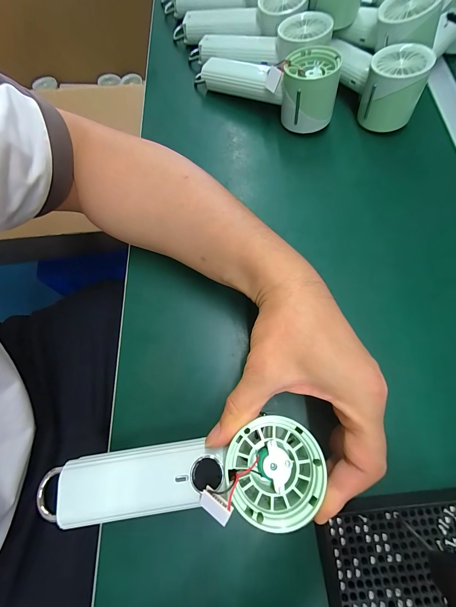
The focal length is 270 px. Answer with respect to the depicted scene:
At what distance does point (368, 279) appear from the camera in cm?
28.0

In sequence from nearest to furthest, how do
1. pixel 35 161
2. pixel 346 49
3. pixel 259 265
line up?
pixel 259 265 < pixel 35 161 < pixel 346 49

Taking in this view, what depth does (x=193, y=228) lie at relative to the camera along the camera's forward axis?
205mm

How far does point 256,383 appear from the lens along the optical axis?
16.9 centimetres

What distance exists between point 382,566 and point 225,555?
11.3cm

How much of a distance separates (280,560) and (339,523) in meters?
0.059

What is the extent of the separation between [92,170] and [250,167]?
18.1 cm

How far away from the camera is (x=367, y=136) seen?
0.340 m

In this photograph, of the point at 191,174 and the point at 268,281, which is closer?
the point at 268,281

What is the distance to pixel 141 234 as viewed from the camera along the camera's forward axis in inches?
9.25

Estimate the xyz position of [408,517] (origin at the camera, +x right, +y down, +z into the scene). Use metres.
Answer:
(0.131, 0.155, 0.192)

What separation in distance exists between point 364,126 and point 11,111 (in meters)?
0.373

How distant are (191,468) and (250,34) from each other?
50.2 cm

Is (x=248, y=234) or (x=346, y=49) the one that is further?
(x=346, y=49)

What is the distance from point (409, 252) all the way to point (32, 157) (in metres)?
0.361

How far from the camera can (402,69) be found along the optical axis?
11.25 inches

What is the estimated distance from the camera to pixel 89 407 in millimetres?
386

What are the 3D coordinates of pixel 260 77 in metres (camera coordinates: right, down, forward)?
(0.040, -0.283, 0.331)

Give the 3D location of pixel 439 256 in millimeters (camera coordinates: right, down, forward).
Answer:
(223, -49, 280)

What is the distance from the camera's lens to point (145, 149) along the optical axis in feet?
0.774

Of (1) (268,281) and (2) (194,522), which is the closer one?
(1) (268,281)

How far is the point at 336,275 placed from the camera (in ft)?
0.960

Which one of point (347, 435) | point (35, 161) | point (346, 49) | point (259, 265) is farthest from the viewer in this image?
point (346, 49)
